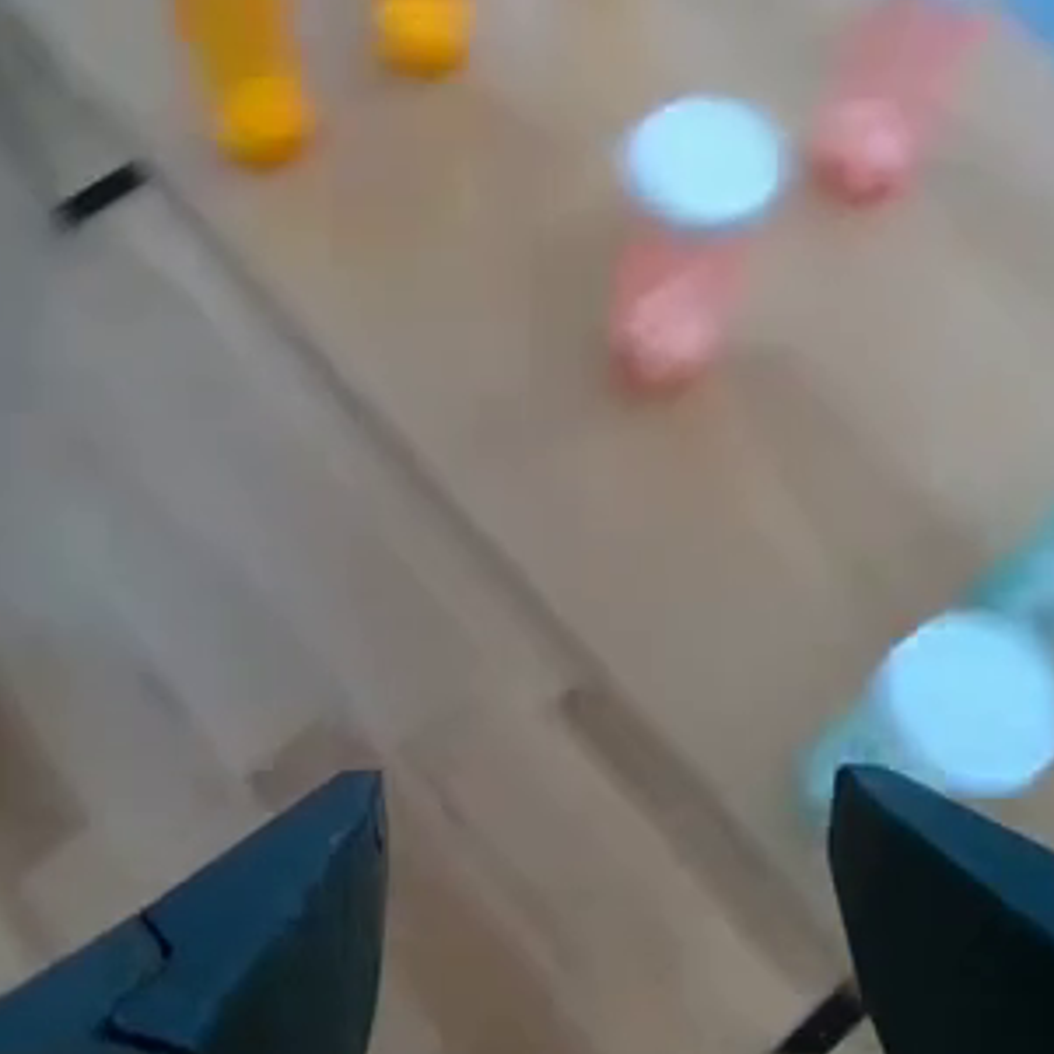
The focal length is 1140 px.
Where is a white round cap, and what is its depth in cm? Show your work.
Pixel: (702, 148)
Edge pixels: (621, 162), (786, 162)
Size in the image = 786 - 621 = 165 px
Real size ≈ 2.9 cm
Distance = focal length · real size / size in the image = 1140 · 2.9 / 165 = 20.0 cm
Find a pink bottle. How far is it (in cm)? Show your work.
Pixel: (884, 40)
Edge pixels: (842, 54), (945, 107)
Size in the image = √((945 - 842)² + (107 - 54)²) = 116 px
Real size ≈ 2.5 cm
Distance = focal length · real size / size in the image = 1140 · 2.5 / 116 = 24.6 cm
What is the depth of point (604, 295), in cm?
25.9
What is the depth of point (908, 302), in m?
0.260
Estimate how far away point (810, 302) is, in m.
0.259
